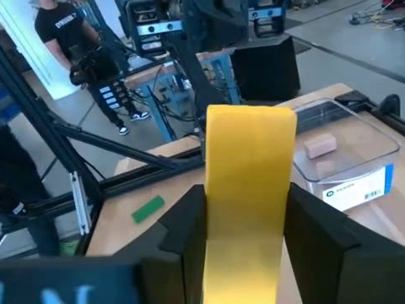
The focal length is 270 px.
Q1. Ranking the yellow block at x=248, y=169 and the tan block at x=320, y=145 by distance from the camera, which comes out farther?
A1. The tan block is the farther one.

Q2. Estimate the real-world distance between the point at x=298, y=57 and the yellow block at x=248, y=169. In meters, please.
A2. Around 3.690 meters.

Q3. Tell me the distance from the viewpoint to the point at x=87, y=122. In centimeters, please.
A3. Close to 389.0 centimeters.

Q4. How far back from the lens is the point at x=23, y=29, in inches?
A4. 175.3 inches, roughly.

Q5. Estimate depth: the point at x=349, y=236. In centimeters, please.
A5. 6.2 centimeters.

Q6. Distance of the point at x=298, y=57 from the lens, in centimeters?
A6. Around 336.2 centimeters.

